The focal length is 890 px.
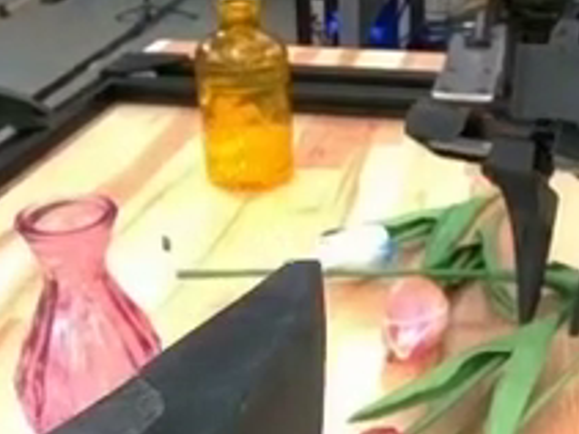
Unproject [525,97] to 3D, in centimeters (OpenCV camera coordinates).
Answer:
(10.5, -5.3, 38.2)

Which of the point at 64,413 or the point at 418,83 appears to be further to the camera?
the point at 418,83

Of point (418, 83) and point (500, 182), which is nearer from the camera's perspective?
point (500, 182)

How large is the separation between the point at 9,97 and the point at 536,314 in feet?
1.432

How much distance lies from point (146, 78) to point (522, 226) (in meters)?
0.465

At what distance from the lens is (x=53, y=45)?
12.964ft

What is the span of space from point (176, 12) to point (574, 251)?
3.993 meters

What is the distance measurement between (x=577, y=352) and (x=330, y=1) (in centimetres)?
240.4

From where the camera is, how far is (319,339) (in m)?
0.101

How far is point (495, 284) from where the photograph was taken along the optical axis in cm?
48.3

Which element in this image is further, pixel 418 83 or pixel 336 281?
pixel 418 83

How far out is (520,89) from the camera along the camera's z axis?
1.259 feet

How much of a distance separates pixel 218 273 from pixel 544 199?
0.647ft

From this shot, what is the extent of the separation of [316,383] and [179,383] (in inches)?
1.02

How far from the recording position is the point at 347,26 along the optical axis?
212.0 cm

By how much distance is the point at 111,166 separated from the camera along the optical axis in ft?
2.210

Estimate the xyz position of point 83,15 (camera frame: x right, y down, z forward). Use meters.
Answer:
(-0.972, -0.973, 4.337)

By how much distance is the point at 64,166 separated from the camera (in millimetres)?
677

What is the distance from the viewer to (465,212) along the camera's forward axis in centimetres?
54.9

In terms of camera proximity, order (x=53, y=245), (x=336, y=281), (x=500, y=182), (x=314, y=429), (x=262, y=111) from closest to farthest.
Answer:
(x=314, y=429) < (x=53, y=245) < (x=500, y=182) < (x=336, y=281) < (x=262, y=111)

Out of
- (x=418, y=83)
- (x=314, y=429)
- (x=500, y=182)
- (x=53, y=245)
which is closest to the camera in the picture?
(x=314, y=429)

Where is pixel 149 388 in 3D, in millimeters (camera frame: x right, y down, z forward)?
(-11, 14, 75)

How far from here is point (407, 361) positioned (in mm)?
435
